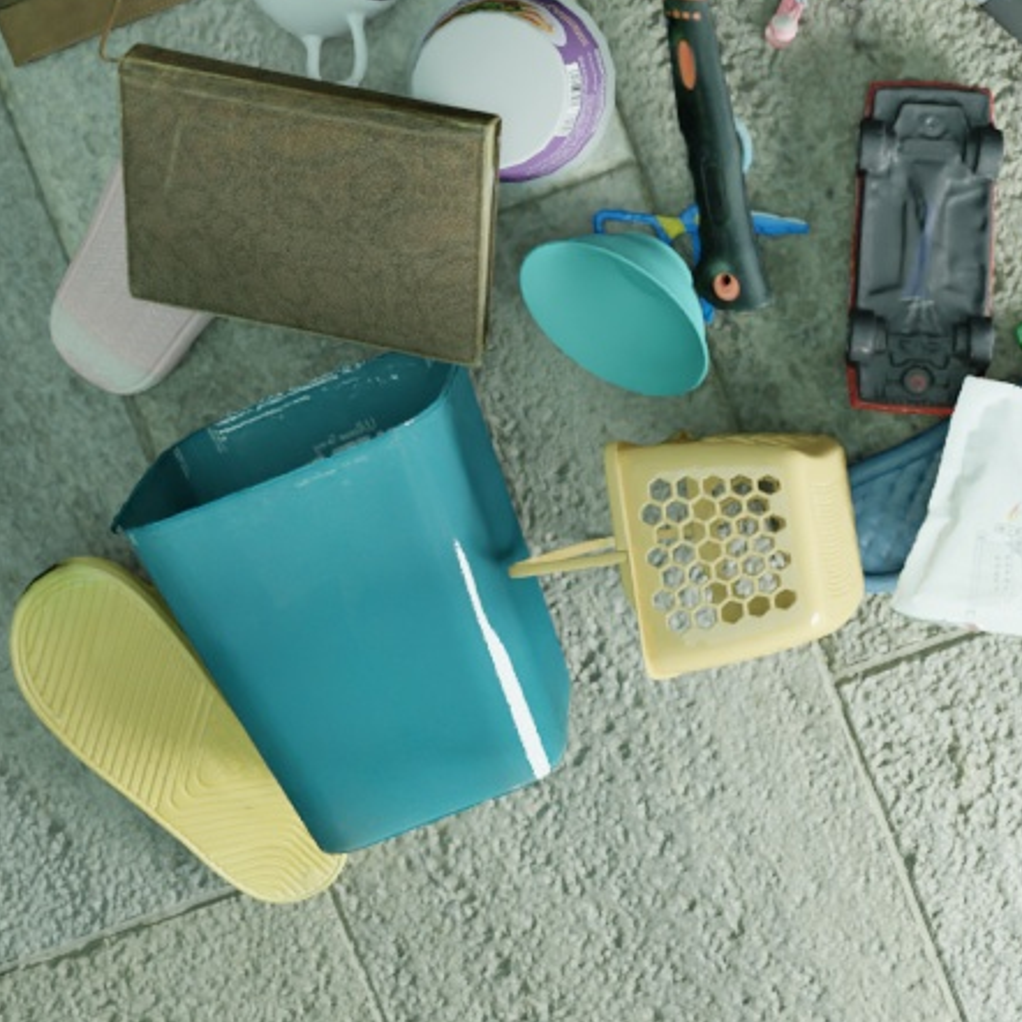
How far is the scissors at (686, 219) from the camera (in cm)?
123.1
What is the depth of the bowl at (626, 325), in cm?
120.7
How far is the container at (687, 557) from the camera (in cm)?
115.7
